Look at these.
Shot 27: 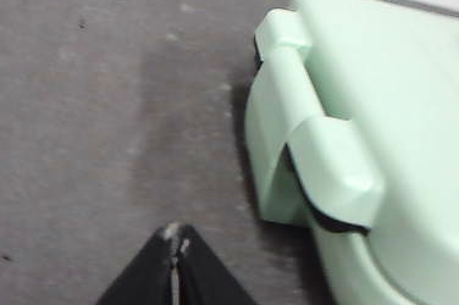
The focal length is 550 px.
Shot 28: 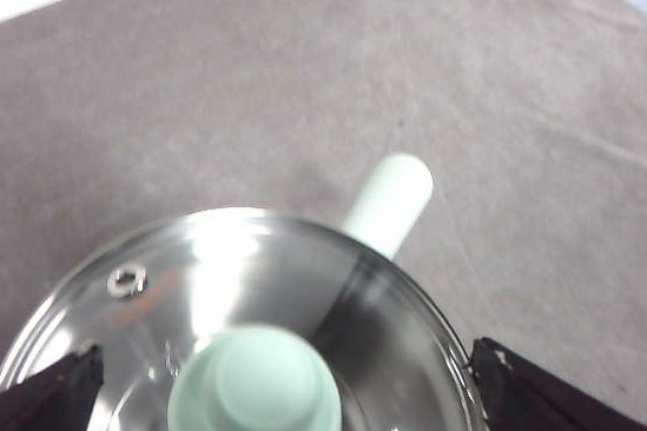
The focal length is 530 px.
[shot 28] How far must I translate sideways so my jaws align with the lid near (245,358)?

About 1.2 cm left, I think.

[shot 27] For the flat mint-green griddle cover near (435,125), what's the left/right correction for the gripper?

It comes to 12.1 cm right.

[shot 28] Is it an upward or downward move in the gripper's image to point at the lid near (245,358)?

Down in the wrist-cam view.

